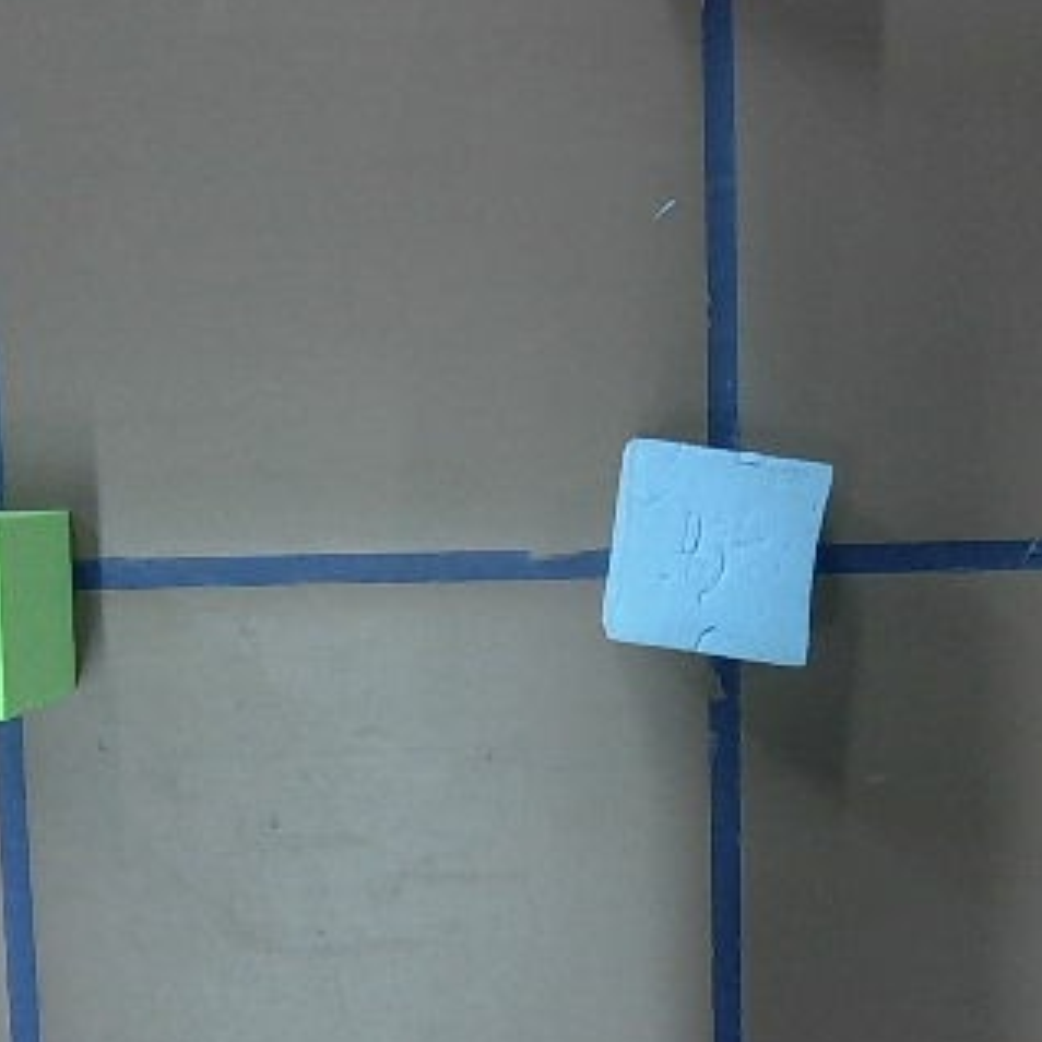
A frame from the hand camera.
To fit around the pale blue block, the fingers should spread 6 cm.
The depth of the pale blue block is 44 cm.
